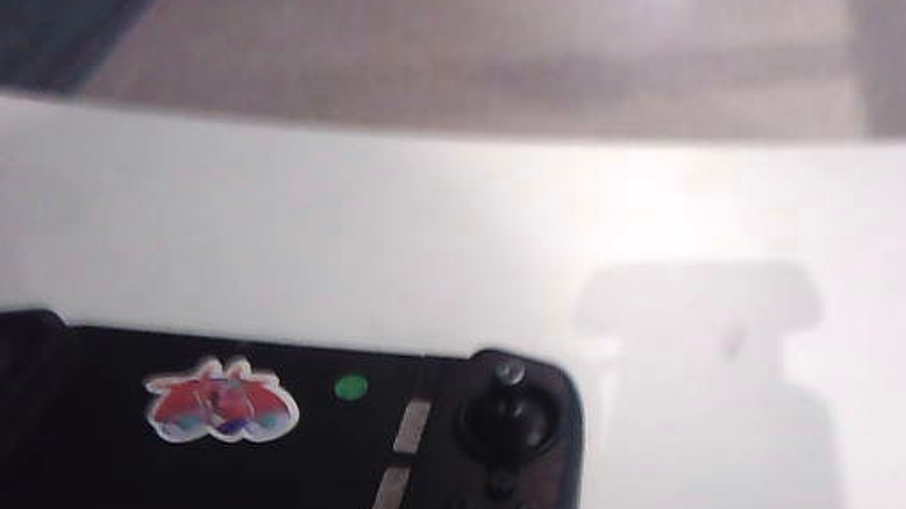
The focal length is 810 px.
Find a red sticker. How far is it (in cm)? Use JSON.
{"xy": [219, 404], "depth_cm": 24.7}
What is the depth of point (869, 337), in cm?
29.1
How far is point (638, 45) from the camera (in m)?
1.683
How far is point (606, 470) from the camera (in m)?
0.262
